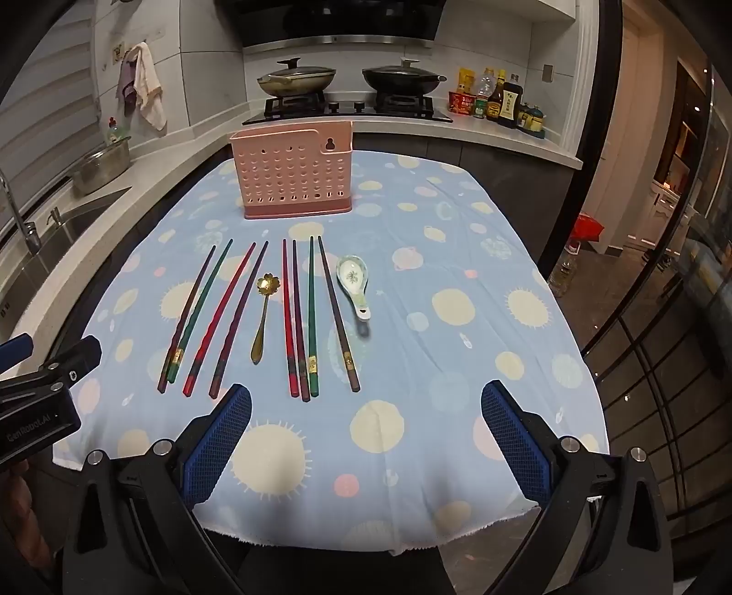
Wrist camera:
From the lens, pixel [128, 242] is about 15.7 inches away.
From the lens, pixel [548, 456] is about 2.4 inches away.
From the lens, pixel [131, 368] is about 9.2 inches away.
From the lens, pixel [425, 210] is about 18.0 inches away.
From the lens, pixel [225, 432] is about 3.4 inches away.
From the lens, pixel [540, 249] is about 43.7 inches away.
